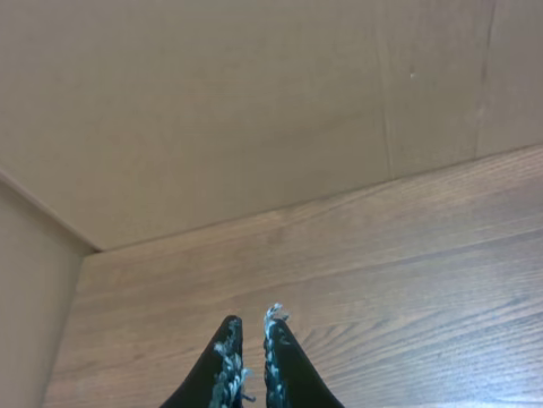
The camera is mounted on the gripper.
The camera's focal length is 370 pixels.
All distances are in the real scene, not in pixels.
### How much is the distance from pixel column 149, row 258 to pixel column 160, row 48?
473 millimetres

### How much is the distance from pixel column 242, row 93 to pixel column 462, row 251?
422 millimetres

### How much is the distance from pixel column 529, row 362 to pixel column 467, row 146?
349 millimetres

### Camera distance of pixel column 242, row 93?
548 millimetres

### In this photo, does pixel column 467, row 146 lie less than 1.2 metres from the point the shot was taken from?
yes

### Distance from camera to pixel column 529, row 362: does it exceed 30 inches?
no

